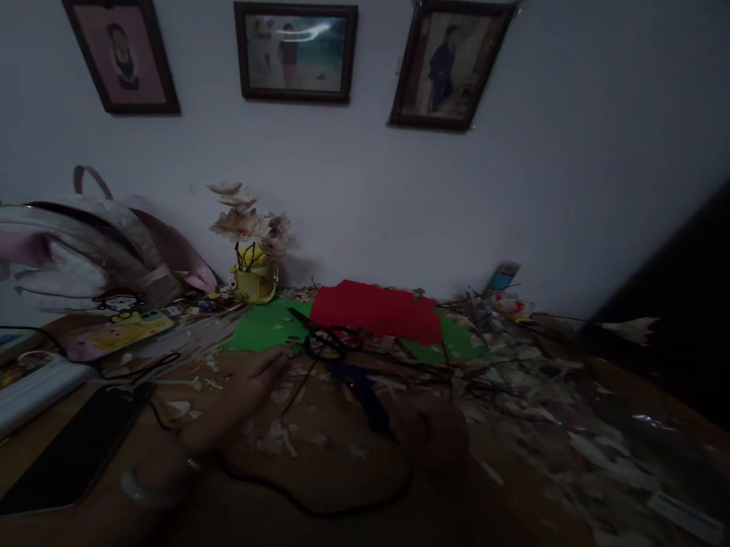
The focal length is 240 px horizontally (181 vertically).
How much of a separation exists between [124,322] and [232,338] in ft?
0.712

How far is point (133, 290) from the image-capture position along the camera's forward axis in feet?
1.335

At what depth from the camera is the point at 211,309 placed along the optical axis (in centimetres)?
50.9

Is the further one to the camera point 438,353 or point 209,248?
point 209,248

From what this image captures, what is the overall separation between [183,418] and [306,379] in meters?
0.176

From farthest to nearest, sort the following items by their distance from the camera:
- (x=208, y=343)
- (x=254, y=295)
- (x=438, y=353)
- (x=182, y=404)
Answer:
(x=254, y=295) → (x=438, y=353) → (x=208, y=343) → (x=182, y=404)

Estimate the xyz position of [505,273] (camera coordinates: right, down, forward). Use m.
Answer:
(0.347, 0.000, 0.663)

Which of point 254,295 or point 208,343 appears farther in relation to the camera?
point 254,295

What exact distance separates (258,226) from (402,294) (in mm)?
421

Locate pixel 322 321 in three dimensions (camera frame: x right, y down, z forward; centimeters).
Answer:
(-10.0, 14.4, 53.0)

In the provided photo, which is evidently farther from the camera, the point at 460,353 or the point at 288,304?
the point at 288,304

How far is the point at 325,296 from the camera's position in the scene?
57.7 centimetres

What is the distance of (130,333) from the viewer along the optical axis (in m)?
0.388

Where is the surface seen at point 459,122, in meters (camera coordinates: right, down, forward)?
(0.175, -0.386, 0.482)

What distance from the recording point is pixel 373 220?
0.638 meters

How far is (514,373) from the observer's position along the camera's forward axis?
472 mm

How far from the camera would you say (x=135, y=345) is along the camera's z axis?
377mm

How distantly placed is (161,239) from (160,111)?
355mm

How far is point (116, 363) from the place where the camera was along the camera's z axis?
0.338 meters

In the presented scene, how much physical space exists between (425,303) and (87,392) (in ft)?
2.142

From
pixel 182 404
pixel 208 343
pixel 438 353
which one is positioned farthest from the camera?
pixel 438 353

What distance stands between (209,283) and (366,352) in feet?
1.598

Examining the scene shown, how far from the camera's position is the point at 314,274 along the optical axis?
664 mm
